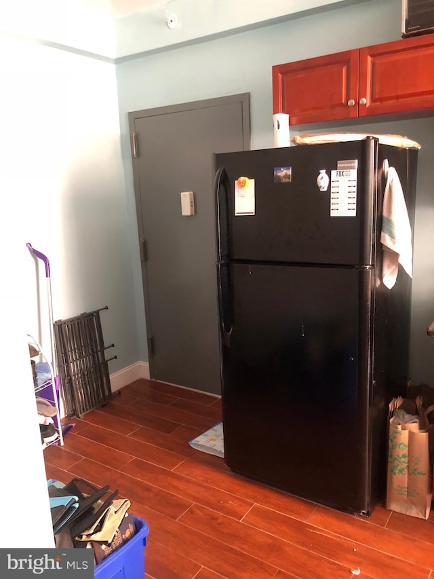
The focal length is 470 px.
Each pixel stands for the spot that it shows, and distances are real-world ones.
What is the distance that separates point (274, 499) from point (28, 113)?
2.61 m

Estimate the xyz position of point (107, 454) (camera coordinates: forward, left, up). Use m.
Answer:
(2.77, 0.65, -0.98)

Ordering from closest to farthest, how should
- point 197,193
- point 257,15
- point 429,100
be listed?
point 429,100 → point 257,15 → point 197,193

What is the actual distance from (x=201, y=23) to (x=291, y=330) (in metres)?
1.99

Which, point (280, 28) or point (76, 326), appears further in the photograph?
point (76, 326)

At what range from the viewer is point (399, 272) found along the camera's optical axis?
7.51 ft

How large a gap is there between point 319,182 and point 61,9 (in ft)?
6.89

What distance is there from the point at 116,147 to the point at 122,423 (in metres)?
1.99

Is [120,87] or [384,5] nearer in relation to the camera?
[384,5]

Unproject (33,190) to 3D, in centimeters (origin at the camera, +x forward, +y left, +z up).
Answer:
(293, 115, 62)

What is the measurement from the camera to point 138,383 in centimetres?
375

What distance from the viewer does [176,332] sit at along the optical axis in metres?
3.53

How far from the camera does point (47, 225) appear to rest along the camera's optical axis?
3.05m

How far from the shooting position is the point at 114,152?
3461 millimetres

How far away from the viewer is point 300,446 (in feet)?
7.24

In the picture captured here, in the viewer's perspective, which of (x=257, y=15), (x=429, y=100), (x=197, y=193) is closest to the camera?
(x=429, y=100)

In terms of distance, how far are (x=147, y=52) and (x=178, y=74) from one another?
261mm

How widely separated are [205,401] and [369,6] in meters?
2.61

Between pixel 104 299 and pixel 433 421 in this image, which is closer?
pixel 433 421

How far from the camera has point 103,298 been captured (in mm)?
3496

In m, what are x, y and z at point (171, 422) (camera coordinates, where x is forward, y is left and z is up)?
(3.11, 0.30, -0.88)

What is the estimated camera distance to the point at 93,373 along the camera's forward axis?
335 cm

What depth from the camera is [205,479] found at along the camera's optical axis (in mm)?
2486
